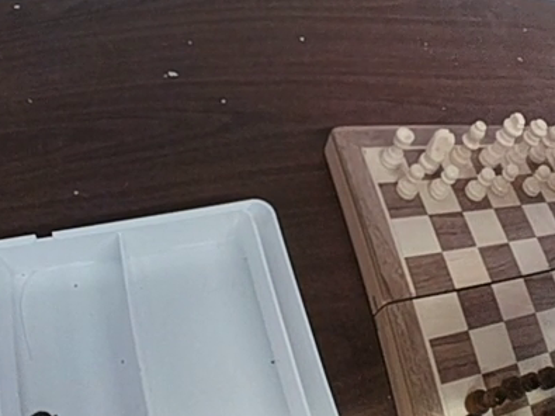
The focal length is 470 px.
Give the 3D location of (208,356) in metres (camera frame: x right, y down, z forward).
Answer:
(-0.041, 0.089, 0.272)

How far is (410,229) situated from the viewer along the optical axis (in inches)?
12.44

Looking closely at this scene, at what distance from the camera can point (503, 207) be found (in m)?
0.343

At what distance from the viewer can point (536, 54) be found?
1.728 ft

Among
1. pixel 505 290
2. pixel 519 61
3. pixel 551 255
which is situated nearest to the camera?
pixel 505 290

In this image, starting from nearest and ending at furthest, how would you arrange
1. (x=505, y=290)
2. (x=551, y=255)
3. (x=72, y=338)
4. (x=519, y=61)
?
(x=72, y=338), (x=505, y=290), (x=551, y=255), (x=519, y=61)

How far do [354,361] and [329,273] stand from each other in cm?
6.3

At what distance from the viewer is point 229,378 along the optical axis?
10.50 inches

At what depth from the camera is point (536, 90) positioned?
48.2 centimetres

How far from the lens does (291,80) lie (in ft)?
1.359

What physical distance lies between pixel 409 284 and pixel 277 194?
4.54 inches

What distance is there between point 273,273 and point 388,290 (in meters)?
0.076

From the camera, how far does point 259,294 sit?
295mm

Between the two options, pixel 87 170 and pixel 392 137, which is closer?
pixel 87 170

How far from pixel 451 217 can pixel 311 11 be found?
0.281 metres

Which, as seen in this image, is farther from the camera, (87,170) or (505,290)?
(87,170)

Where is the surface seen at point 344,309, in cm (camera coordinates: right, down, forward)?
(4.4, 6.7, 30.4)

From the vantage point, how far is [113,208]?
0.317 metres

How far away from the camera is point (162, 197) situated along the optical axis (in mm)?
329

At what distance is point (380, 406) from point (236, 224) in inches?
5.77

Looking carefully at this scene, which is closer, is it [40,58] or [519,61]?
[40,58]

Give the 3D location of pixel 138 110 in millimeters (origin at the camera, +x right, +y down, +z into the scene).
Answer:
(-113, -79, 368)

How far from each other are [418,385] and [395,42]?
0.357m
